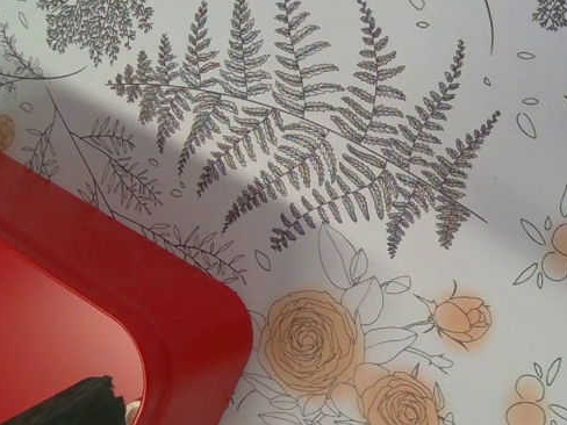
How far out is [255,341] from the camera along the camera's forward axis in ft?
0.641

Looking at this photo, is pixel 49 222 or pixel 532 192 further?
pixel 49 222

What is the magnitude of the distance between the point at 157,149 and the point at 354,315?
0.346ft

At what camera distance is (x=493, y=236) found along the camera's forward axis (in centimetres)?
16.2

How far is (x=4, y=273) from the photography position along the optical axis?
24.2 centimetres

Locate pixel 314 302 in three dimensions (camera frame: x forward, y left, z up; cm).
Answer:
(18.7, -1.2, -3.4)

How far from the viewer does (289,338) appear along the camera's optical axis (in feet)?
0.623

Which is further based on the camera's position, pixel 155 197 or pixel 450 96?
pixel 155 197

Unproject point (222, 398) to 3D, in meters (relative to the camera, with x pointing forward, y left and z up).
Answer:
(0.191, 0.022, -0.070)

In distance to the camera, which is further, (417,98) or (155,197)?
(155,197)

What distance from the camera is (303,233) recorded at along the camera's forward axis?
18.9 cm

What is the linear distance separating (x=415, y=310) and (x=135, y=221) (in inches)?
4.76

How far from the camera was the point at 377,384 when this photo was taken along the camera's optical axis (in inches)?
6.95

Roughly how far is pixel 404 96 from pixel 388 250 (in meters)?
0.055

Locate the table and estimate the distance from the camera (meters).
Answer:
(554, 116), 0.155 meters

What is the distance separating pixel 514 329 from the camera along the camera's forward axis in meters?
0.159

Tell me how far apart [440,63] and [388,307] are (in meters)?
0.088

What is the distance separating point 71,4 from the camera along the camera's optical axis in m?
0.233
